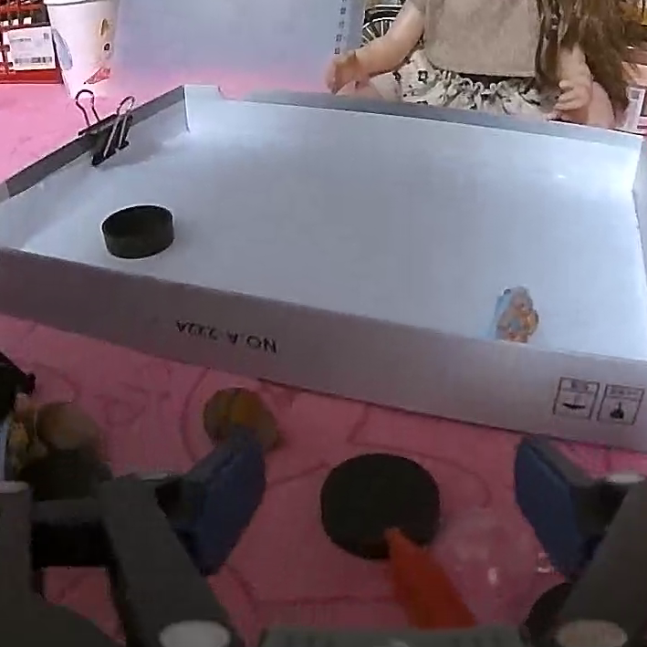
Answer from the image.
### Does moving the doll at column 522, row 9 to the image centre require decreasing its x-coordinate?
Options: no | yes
yes

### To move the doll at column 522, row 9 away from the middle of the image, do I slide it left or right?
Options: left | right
right

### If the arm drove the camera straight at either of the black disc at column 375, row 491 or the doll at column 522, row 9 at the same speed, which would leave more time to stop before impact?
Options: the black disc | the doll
the doll

